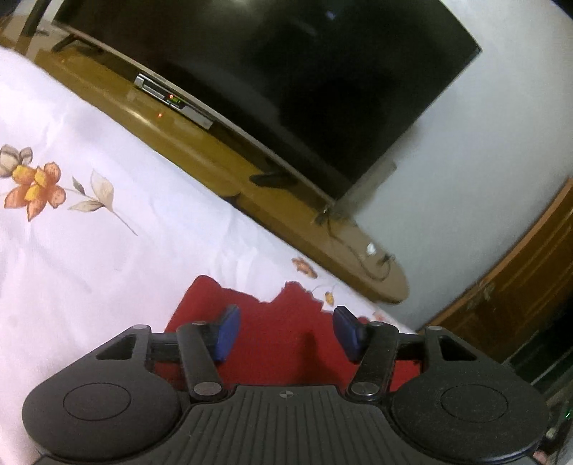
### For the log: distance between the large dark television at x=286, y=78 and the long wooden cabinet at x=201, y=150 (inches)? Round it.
11 in

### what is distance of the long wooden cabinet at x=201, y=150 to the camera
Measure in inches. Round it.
22 in

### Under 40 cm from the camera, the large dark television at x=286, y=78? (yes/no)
no

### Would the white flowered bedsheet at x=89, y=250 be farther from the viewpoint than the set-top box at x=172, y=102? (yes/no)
no

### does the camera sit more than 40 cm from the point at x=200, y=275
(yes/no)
no

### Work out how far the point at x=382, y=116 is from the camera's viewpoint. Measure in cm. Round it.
60 cm

